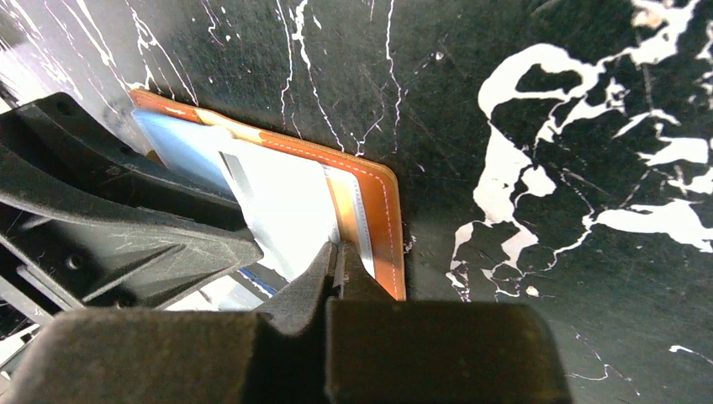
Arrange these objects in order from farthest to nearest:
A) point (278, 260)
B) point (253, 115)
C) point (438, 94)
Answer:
1. point (278, 260)
2. point (253, 115)
3. point (438, 94)

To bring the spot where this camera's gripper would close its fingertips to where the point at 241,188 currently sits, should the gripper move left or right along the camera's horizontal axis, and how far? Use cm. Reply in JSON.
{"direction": "left", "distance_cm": 4.4}

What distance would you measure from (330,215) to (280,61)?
5.8 centimetres

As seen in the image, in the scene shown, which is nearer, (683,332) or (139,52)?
(683,332)

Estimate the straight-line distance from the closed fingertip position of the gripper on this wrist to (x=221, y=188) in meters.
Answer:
0.076

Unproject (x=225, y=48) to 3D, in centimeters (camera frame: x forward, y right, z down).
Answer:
(12.0, -4.4, -5.2)

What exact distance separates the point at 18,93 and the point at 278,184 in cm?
49.8

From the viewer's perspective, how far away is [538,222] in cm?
9.1

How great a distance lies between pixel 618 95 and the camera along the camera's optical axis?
0.061 m

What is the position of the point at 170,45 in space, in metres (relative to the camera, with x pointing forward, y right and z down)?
(0.141, -0.073, -0.062)

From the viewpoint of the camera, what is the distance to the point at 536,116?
0.239ft

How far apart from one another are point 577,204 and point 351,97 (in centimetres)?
6.2

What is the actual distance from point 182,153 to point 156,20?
6.8cm

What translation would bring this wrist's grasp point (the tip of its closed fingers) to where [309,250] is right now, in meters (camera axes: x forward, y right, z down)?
(0.019, -0.014, 0.003)

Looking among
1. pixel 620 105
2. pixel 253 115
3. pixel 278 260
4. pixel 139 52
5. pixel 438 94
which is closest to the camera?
pixel 620 105

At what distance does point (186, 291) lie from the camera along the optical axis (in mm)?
175

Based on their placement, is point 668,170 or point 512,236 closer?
point 668,170

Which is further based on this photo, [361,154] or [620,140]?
[361,154]

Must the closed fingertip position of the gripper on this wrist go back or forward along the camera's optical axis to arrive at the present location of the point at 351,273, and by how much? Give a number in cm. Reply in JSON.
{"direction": "back", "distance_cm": 4.6}

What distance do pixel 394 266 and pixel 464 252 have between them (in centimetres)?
3.4

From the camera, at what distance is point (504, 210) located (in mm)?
95

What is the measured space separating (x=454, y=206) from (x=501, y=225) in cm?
1.4

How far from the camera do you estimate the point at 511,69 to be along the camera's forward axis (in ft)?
0.228

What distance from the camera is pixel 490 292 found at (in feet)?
0.408

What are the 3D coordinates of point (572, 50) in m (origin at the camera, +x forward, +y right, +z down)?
(0.061, 0.036, -0.026)

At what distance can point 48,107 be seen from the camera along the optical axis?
0.544 ft

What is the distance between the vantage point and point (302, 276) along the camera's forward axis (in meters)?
0.102
